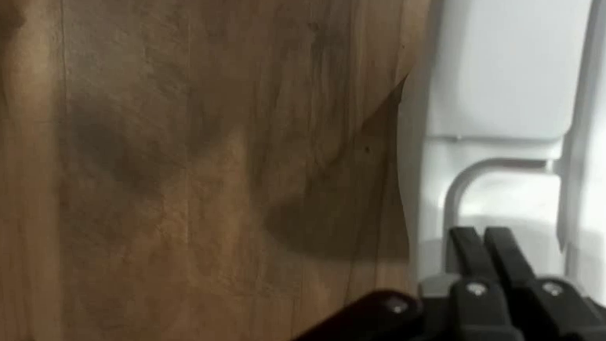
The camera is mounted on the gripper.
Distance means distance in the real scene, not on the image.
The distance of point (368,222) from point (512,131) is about 0.609m.
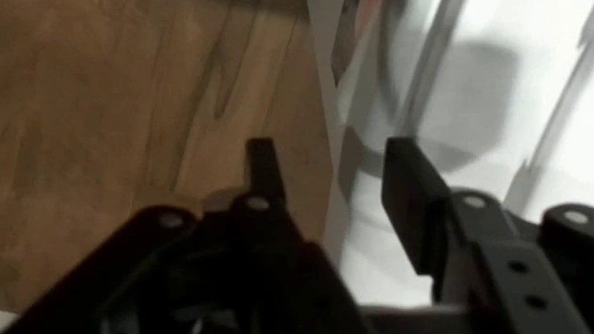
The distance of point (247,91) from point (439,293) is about 0.680m.
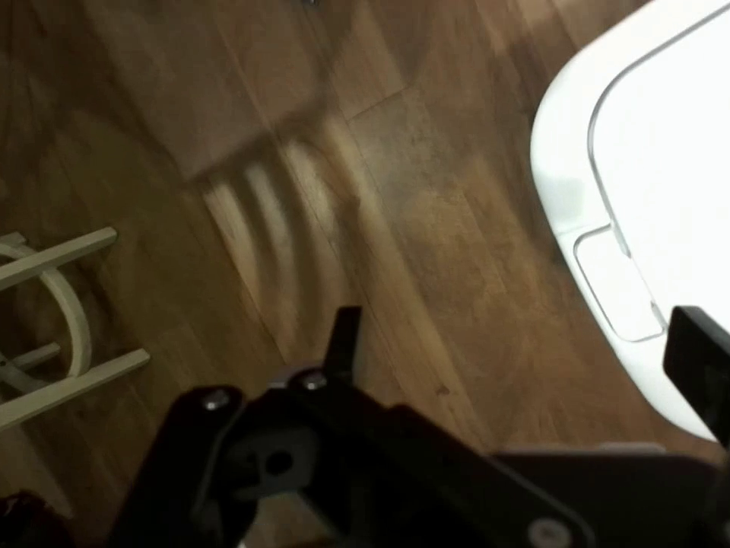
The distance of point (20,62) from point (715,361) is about 1.623m.
